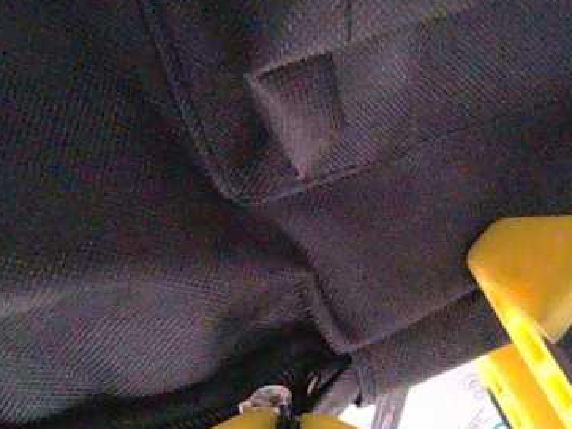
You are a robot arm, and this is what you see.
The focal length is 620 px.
Is point (425,280) nearer the camera than point (171,216) is?
=> nope
what is distance of point (509,428) to the camera
Answer in metres.
=> approx. 0.183 m
Who's closer to the camera, point (87,222) or point (408,304)?
=> point (87,222)
At what distance from the camera does point (435,269) appear? Answer in metres.
=> approx. 0.154 m
Point (446,273) is how far from the camera? Answer in metres.
=> approx. 0.155 m
how far point (425,280) from point (87,222)
Answer in metres.
=> approx. 0.084 m
